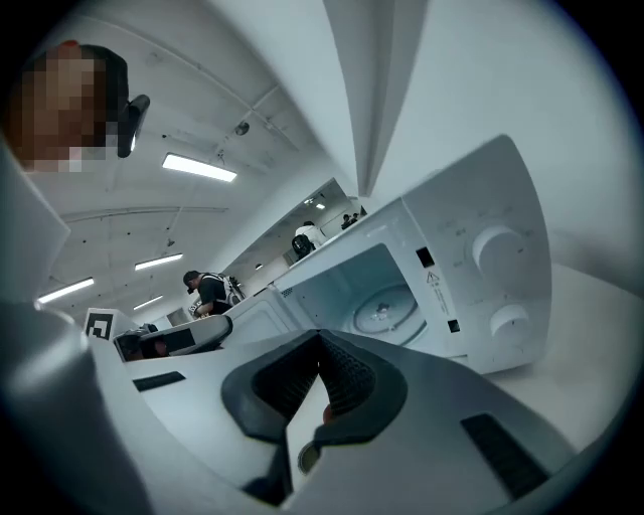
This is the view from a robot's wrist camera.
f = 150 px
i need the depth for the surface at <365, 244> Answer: 19 cm
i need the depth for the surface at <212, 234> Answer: 398 cm
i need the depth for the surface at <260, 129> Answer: 203 cm
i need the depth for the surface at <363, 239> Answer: 19 cm
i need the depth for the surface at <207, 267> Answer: 435 cm
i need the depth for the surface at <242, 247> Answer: 394 cm
